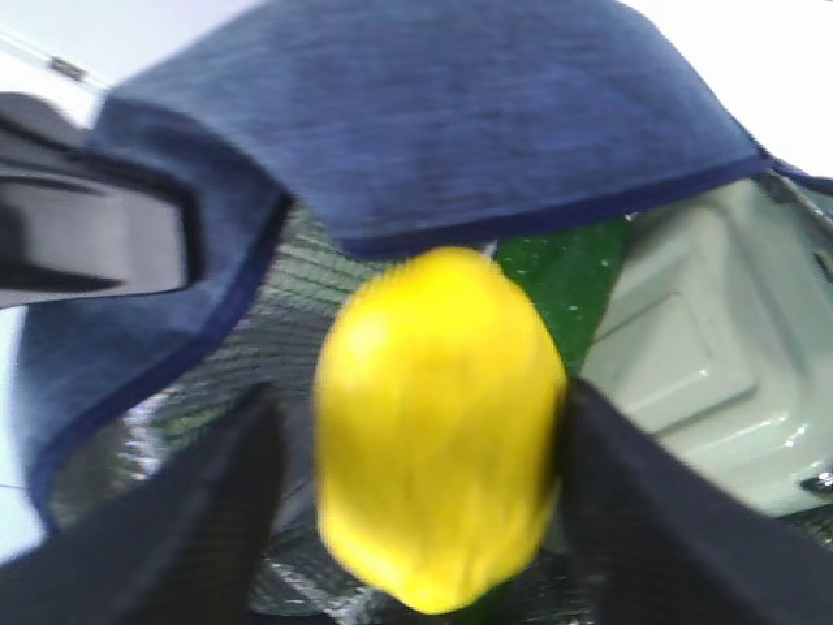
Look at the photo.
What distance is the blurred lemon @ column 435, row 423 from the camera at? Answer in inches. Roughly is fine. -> 4 inches.
